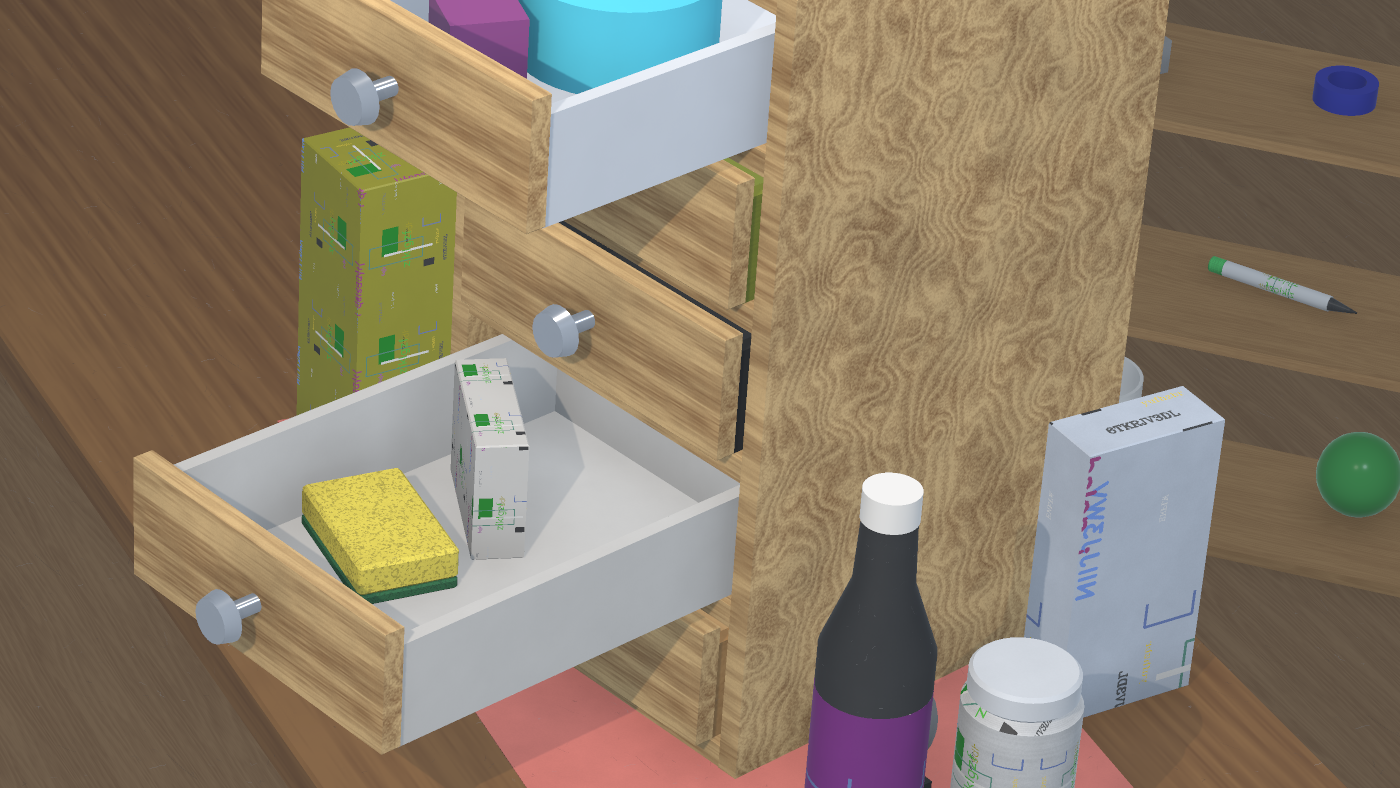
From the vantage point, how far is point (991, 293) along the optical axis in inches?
96.15

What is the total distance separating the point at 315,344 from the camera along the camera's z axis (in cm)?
268.2

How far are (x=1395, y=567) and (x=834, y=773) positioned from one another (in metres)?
1.676

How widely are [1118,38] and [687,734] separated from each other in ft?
1.404

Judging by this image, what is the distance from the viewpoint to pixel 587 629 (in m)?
2.364

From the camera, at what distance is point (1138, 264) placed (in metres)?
3.963

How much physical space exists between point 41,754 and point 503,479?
4.205 ft

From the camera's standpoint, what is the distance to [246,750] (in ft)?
11.918

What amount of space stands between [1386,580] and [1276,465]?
0.189 meters

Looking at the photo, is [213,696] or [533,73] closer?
[533,73]

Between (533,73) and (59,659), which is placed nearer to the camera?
(533,73)

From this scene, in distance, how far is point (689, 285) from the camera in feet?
7.697

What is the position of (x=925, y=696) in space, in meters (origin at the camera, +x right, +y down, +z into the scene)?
(0.112, 0.150, 2.332)

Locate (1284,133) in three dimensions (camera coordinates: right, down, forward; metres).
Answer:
(0.469, -0.209, 3.764)

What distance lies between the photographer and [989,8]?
2.339 metres

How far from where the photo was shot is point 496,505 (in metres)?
2.426

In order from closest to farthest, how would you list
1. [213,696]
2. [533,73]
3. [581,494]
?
[533,73], [581,494], [213,696]
